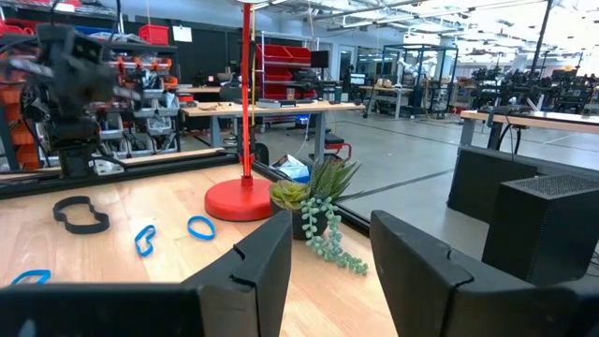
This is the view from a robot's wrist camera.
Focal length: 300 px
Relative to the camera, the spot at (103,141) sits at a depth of 193.7 cm.
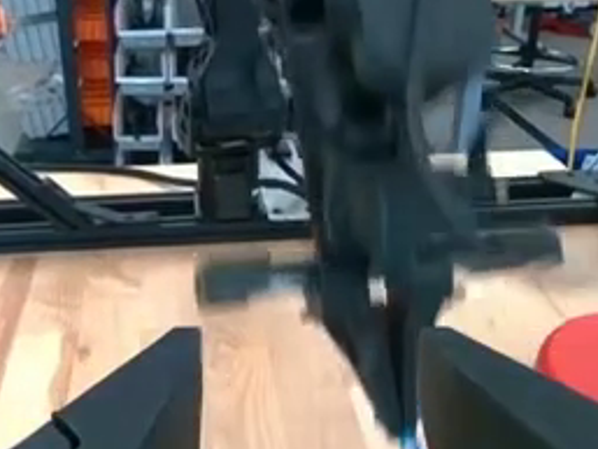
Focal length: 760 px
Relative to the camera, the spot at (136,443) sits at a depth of 6.8 cm.
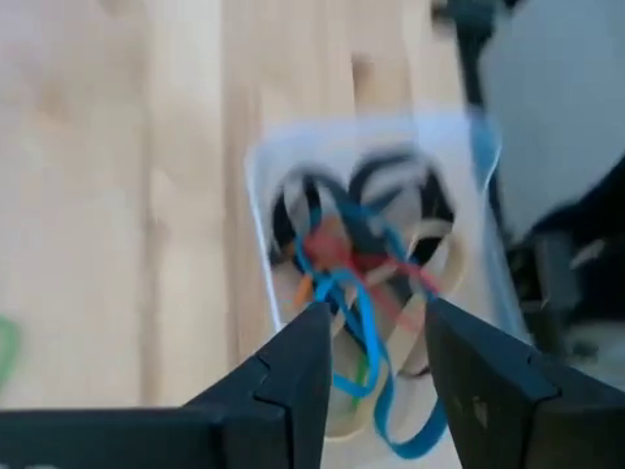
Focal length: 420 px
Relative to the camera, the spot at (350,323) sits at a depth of 23.5 cm.
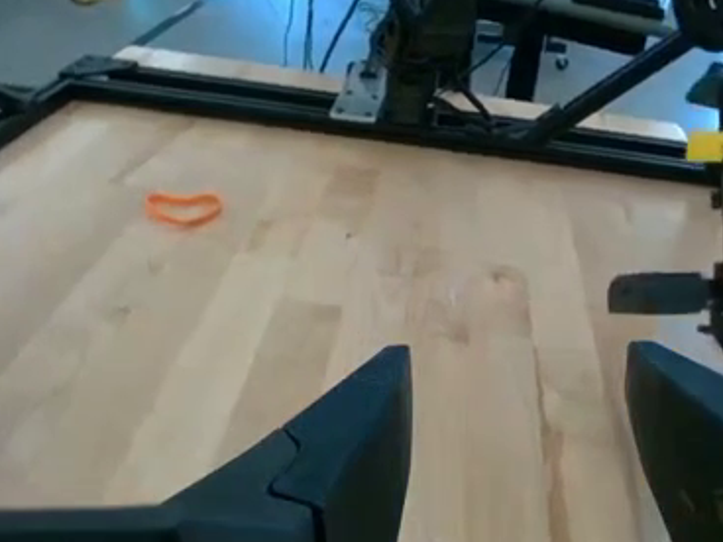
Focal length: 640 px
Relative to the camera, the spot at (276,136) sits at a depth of 68.1 cm.
